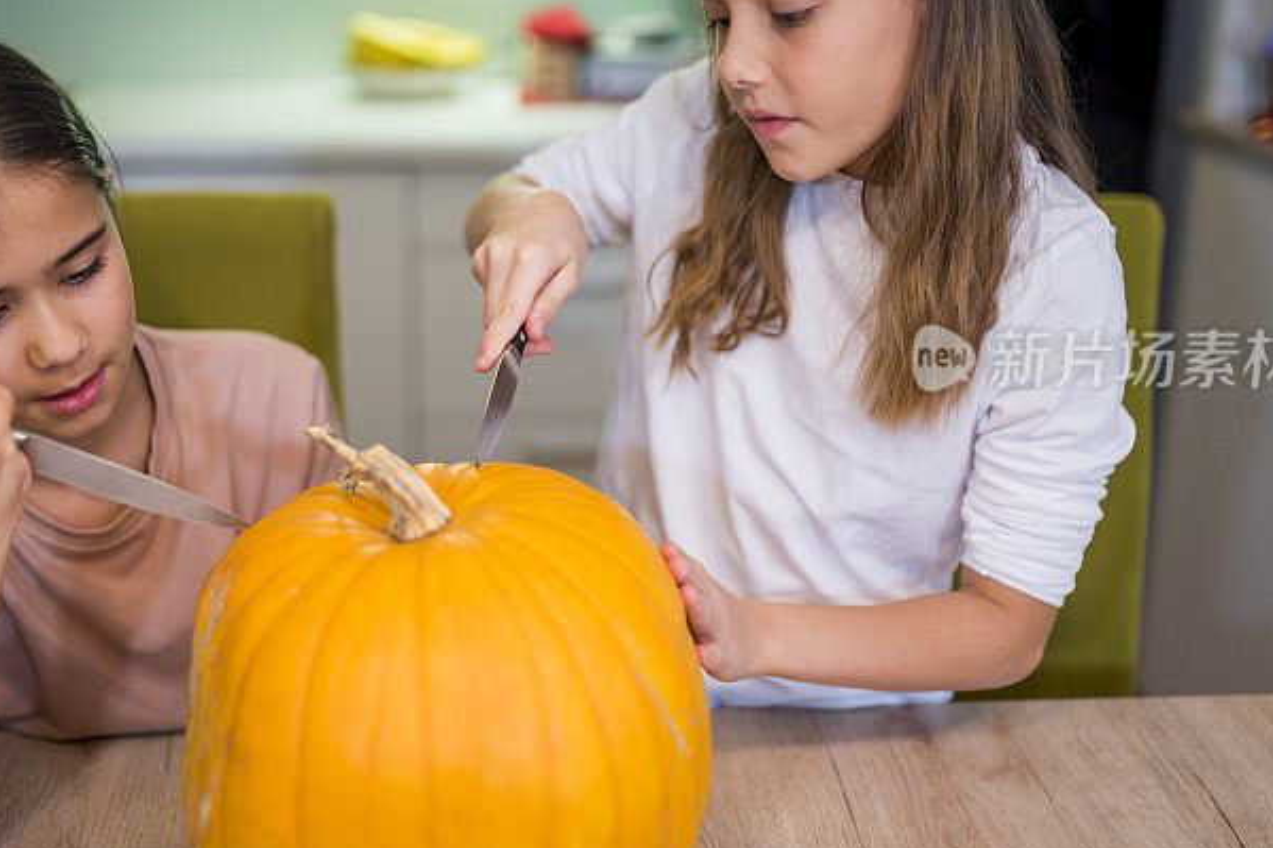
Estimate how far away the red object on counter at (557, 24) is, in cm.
243.6
